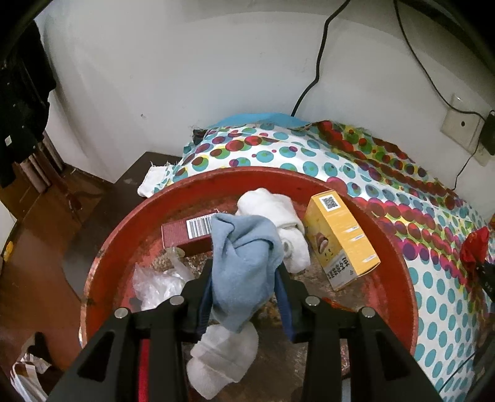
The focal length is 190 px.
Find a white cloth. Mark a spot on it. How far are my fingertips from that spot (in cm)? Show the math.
Where the fingertips would meet: at (243, 262), depth ~ 13.1 cm
White cloth: at (275, 207), depth ~ 17.2 cm
Ahead = object depth - fingertip depth = 17.2 - 13.1 = 4.1 cm
Right of the fingertips ~ 2.9 cm
Down from the fingertips ~ -4.0 cm
Total distance = sqrt(ahead**2 + right**2 + down**2) = sqrt(4.1**2 + 2.9**2 + (-4.0)**2) = 6.4 cm
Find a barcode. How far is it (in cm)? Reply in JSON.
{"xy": [198, 226], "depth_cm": 18.2}
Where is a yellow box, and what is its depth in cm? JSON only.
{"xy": [346, 254], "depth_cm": 13.5}
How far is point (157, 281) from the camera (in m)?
0.143
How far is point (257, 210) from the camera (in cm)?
17.2
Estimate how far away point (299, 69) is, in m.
0.245
